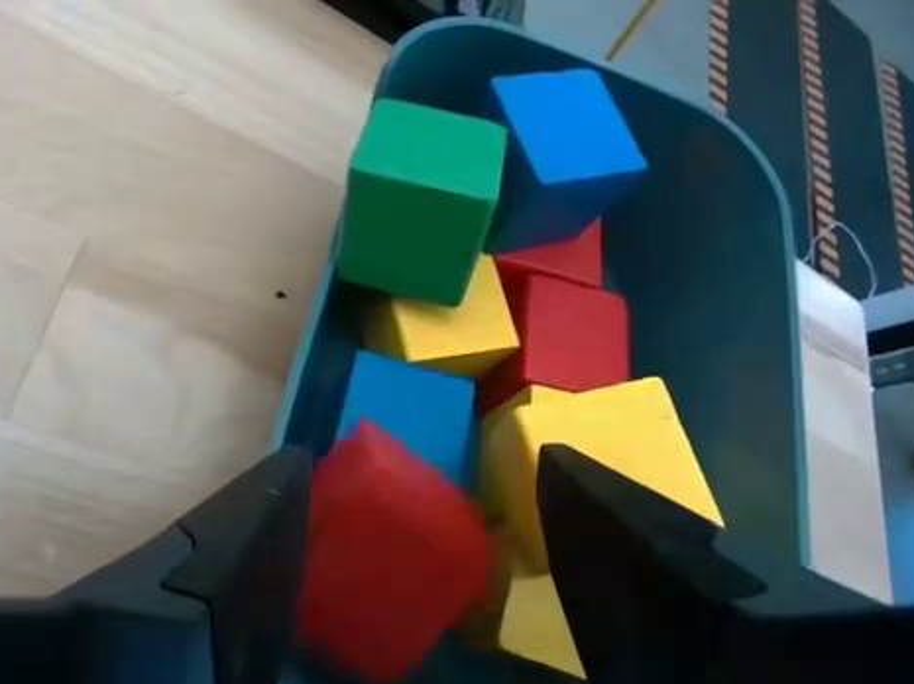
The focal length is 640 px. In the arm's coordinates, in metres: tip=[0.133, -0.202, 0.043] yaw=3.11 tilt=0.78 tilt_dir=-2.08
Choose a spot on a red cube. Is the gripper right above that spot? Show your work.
Red cube: at (396, 569)
Where the gripper would land: (377, 476)
Offset right in the image ≈ 0.006 m
Offset up in the image ≈ -0.018 m
Image right, in the arm's axes = (cos(yaw), sin(yaw)) = (cos(3.11), sin(3.11)) = (-1.000, 0.032)
Image up, in the arm's axes = (-sin(yaw), cos(yaw)) = (-0.032, -1.000)
Move = offset right × image right + offset up × image up = 0.006 × (-1.000, 0.032) + (-0.018) × (-0.032, -1.000) = (-0.005, 0.018) m
New position = tip + move = (0.133, -0.202) + (-0.005, 0.018) = (0.128, -0.184) m
Distance to move = √((-0.005)² + 0.018²) = 0.019 m
Lined up (within 0.02 m)? 0.019 < 0.02, so yes
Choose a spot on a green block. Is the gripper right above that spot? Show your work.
Green block: at (427, 160)
Where the gripper would land: (377, 476)
Offset right in the image ≈ 0.001 m
Offset up in the image ≈ 0.060 m
Image right, in the arm's axes = (cos(yaw), sin(yaw)) = (cos(3.11), sin(3.11)) = (-1.000, 0.032)
Image up, in the arm's axes = (-sin(yaw), cos(yaw)) = (-0.032, -1.000)
Move = offset right × image right + offset up × image up = 0.001 × (-1.000, 0.032) + 0.060 × (-0.032, -1.000) = (-0.003, -0.060) m
New position = tip + move = (0.133, -0.202) + (-0.003, -0.060) = (0.130, -0.262) m
Distance to move = √((-0.003)² + (-0.060)²) = 0.060 m
Lined up (within 0.02 m)? 0.060 ≥ 0.02, so no
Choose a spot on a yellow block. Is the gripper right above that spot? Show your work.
Yellow block: at (458, 341)
Where the gripper would land: (377, 476)
Offset right in the image ≈ 0.023 m
Offset up in the image ≈ 0.033 m
Image right, in the arm's axes = (cos(yaw), sin(yaw)) = (cos(3.11), sin(3.11)) = (-1.000, 0.032)
Image up, in the arm's axes = (-sin(yaw), cos(yaw)) = (-0.032, -1.000)
Move = offset right × image right + offset up × image up = 0.023 × (-1.000, 0.032) + 0.033 × (-0.032, -1.000) = (-0.024, -0.032) m
New position = tip + move = (0.133, -0.202) + (-0.024, -0.032) = (0.109, -0.234) m
Distance to move = √((-0.024)² + (-0.032)²) = 0.040 m
Lined up (within 0.02 m)? 0.040 ≥ 0.02, so no
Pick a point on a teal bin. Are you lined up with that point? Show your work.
Teal bin: at (698, 228)
Where the gripper would land: (377, 476)
Offset right in the image ≈ 0.090 m
Offset up in the image ≈ 0.070 m
Image right, in the arm's axes = (cos(yaw), sin(yaw)) = (cos(3.11), sin(3.11)) = (-1.000, 0.032)
Image up, in the arm's axes = (-sin(yaw), cos(yaw)) = (-0.032, -1.000)
Move = offset right × image right + offset up × image up = 0.090 × (-1.000, 0.032) + 0.070 × (-0.032, -1.000) = (-0.092, -0.067) m
New position = tip + move = (0.133, -0.202) + (-0.092, -0.067) = (0.041, -0.269) m
Distance to move = √((-0.092)² + (-0.067)²) = 0.114 m
Lined up (within 0.02 m)? 0.114 ≥ 0.02, so no
